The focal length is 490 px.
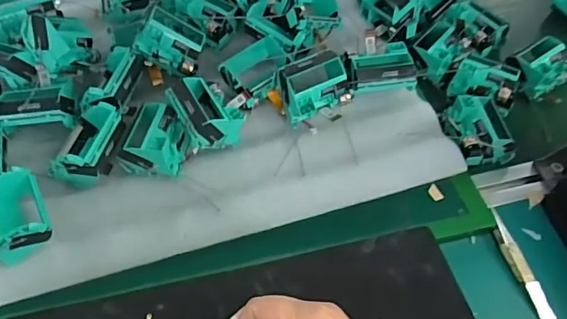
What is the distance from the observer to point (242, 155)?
1.539 feet

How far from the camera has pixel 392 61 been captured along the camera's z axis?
1.685 ft

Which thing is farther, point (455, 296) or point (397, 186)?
point (397, 186)

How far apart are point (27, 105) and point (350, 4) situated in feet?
1.24

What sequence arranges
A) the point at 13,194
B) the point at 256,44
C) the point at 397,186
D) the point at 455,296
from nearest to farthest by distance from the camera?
the point at 455,296
the point at 13,194
the point at 397,186
the point at 256,44

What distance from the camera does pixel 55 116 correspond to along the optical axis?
445 millimetres

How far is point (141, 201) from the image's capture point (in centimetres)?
44.0

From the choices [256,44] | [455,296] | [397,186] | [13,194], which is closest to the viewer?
[455,296]

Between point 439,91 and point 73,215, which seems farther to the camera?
point 439,91

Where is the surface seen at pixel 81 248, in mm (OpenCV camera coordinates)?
(-177, 78, 420)

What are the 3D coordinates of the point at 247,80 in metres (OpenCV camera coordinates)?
(-0.039, -0.086, 0.539)

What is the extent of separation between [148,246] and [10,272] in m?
0.11

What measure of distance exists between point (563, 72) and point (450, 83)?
124mm

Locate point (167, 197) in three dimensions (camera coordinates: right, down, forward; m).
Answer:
(-0.106, 0.035, 0.443)

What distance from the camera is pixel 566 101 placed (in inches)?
21.55

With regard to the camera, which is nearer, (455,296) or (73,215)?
(455,296)

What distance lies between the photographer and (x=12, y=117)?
443 mm

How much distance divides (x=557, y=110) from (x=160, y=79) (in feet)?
1.42

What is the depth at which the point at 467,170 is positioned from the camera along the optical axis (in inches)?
19.09

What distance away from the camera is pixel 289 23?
520 mm

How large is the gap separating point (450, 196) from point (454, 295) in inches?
4.71

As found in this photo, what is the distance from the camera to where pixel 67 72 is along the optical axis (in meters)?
0.49

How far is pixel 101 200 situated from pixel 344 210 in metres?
0.22
